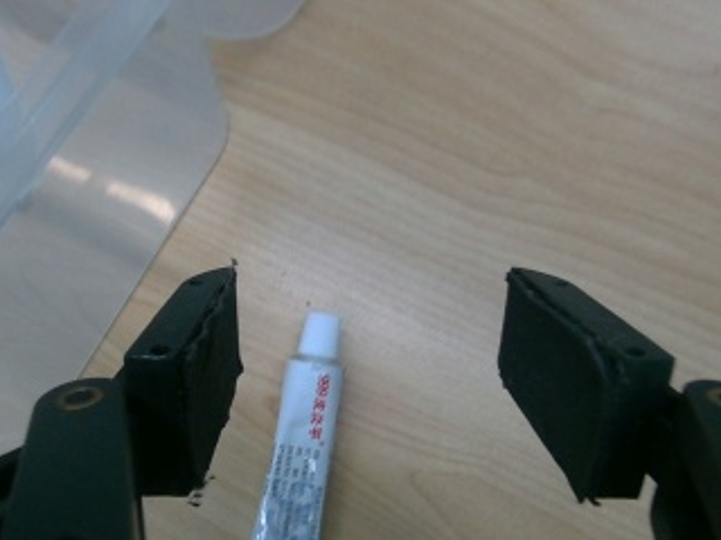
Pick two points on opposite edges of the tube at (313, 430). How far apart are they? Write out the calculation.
True size: about 1.9 cm
Edges: (278, 424), (334, 435)
Apparent size = sqrt((334 - 278)^2 + (435 - 424)^2) = 57 px
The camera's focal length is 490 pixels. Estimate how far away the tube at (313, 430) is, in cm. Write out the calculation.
Distance from the camera = focal length * true size / apparent size = 490 * 1.9 / 57 = 16.3 cm
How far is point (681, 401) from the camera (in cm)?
6.7
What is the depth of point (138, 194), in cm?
20.4
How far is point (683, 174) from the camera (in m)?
0.21
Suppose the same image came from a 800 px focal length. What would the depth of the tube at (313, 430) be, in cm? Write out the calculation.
Distance from the camera = focal length * true size / apparent size = 800 * 1.9 / 57 = 26.7 cm
